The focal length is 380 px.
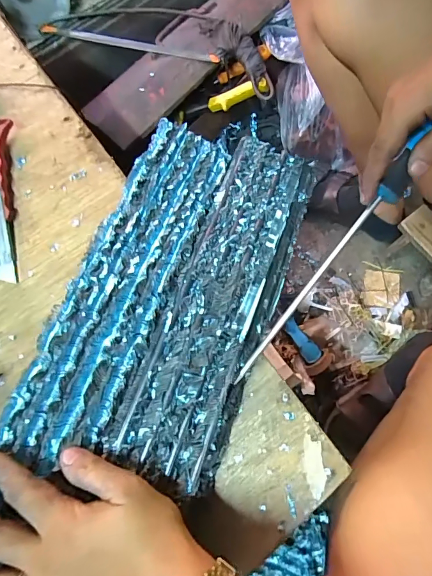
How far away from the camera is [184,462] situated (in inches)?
12.66

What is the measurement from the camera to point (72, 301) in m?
0.336

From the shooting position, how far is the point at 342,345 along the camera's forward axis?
64.9 cm

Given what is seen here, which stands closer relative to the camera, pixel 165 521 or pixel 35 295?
pixel 165 521

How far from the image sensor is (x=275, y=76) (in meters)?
0.708

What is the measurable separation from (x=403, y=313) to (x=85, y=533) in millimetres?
561

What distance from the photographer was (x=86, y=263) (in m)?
0.342

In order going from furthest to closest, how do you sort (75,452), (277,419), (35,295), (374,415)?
(374,415)
(35,295)
(277,419)
(75,452)

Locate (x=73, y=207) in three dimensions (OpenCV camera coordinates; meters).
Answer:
(-0.139, -0.085, 0.394)

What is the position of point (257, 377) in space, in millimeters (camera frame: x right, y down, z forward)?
(41, 77, 352)

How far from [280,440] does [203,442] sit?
0.068 m

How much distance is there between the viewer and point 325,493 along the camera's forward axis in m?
0.330

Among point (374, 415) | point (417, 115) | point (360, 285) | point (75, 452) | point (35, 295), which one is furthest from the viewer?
point (360, 285)

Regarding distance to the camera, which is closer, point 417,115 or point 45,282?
point 417,115

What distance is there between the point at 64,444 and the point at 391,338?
52.6 centimetres

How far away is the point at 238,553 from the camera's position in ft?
1.089

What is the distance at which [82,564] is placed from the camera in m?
0.279

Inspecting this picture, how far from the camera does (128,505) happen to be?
28.2cm

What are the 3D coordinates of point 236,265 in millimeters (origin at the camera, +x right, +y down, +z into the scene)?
(22, -24, 354)

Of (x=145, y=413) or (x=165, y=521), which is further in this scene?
(x=145, y=413)

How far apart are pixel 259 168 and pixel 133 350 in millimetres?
216

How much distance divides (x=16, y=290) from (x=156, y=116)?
341 millimetres

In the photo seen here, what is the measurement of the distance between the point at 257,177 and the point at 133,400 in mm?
234
